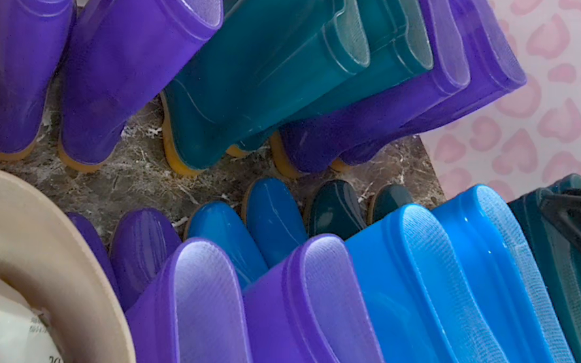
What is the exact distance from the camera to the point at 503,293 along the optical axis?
0.377 m

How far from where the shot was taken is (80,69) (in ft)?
1.153

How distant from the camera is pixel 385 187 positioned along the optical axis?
746mm

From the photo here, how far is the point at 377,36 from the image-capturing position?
42.8 cm

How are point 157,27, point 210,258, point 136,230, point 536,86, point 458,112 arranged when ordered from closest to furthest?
point 210,258 → point 157,27 → point 136,230 → point 458,112 → point 536,86

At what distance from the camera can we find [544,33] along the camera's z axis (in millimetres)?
801

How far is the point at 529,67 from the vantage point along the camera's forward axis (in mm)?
823

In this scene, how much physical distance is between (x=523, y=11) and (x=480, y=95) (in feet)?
1.246

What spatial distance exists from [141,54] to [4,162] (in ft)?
0.746

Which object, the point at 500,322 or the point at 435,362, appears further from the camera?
the point at 500,322

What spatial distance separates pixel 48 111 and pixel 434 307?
42.2cm

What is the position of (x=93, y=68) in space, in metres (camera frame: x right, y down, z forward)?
(-0.162, -0.087, 0.335)

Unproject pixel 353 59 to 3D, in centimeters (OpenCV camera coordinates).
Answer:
(4.7, -9.2, 36.2)

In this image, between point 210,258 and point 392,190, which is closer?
point 210,258

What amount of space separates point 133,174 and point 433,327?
1.155 ft

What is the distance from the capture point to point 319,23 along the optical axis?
382mm

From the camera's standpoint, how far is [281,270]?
0.870 feet

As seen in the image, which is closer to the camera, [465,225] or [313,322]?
[313,322]

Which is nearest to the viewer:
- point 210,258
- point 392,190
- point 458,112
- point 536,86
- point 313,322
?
point 210,258

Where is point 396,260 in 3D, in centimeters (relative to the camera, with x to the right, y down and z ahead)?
(6.8, 4.9, 31.5)

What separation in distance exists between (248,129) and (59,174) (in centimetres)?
21.0

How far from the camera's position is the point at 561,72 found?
0.790 m
